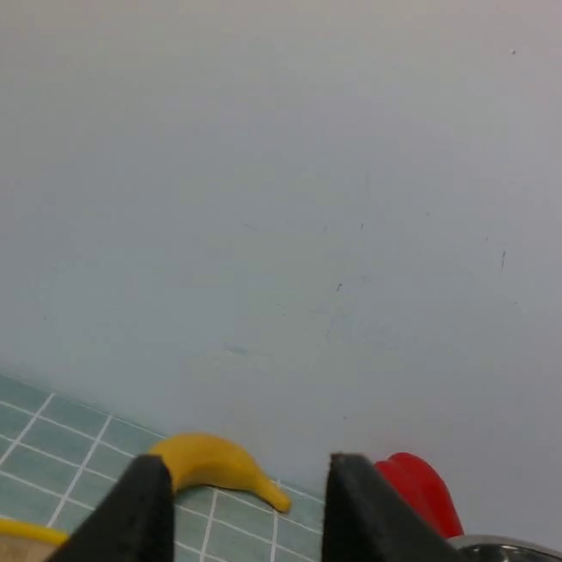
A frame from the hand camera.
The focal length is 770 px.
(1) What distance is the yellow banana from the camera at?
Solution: Maybe 20.2 inches.
